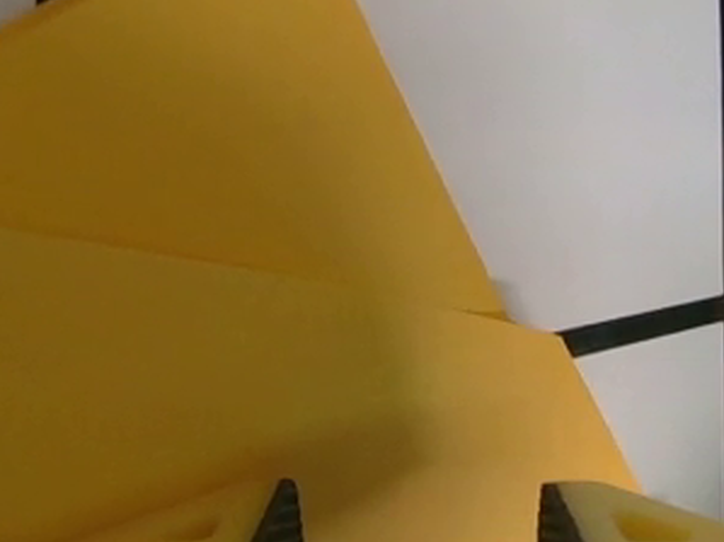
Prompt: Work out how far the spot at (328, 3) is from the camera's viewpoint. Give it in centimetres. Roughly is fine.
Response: 9 cm

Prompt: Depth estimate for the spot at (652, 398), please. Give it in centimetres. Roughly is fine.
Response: 14 cm

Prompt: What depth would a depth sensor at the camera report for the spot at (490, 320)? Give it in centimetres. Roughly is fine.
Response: 11 cm

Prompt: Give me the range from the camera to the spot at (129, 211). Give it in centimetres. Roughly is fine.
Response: 8 cm

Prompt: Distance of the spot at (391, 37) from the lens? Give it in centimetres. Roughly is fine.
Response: 10 cm

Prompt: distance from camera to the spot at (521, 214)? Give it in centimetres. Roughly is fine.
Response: 12 cm

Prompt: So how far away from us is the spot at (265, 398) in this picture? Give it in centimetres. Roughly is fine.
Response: 9 cm

